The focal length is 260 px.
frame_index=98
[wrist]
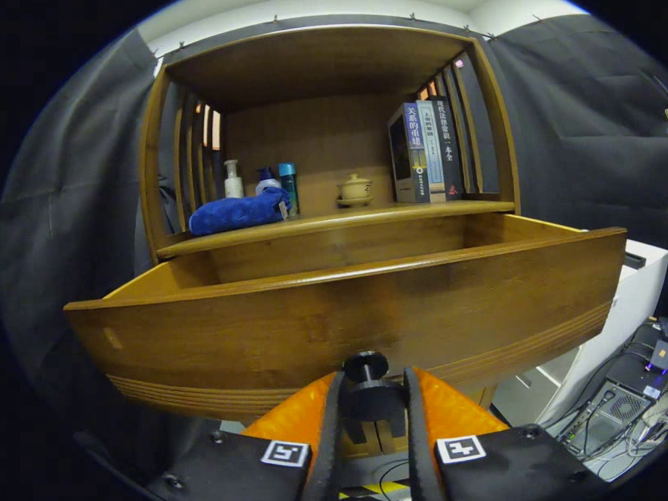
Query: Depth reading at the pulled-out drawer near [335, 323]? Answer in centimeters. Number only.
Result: 14.0
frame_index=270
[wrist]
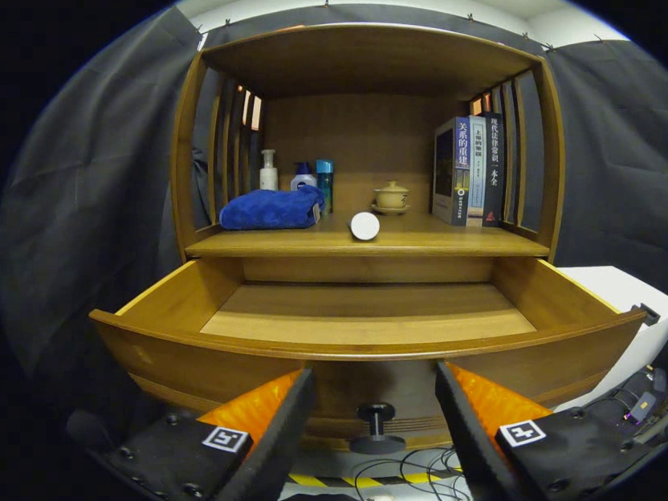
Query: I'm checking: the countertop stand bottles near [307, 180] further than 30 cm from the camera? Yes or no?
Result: yes
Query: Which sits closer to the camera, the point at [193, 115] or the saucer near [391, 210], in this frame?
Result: point at [193, 115]
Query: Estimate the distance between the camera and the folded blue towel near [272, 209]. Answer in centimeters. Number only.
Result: 44.1
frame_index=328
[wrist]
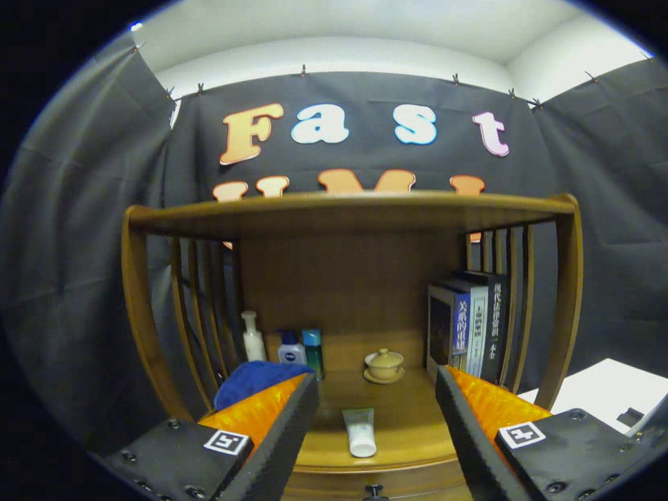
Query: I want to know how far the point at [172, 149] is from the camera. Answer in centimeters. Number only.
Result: 104.5
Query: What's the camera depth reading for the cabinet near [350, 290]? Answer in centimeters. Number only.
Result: 60.2
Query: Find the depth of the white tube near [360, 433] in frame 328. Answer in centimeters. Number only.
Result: 30.1
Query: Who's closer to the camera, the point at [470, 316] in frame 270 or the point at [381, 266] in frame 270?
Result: point at [470, 316] in frame 270
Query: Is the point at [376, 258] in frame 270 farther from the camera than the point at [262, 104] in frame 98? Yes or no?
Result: no
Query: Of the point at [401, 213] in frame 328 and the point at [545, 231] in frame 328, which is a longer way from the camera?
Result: point at [545, 231] in frame 328
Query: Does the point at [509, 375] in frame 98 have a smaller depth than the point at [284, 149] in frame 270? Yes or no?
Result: yes
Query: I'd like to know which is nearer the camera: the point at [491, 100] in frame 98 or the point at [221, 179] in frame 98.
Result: point at [491, 100] in frame 98
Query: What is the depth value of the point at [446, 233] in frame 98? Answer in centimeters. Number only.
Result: 46.7
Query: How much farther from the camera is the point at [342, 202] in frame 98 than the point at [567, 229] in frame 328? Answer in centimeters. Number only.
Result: 37.5
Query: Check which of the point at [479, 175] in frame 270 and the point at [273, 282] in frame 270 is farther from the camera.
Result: point at [273, 282] in frame 270
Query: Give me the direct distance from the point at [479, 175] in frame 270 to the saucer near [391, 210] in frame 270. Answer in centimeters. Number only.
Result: 21.9
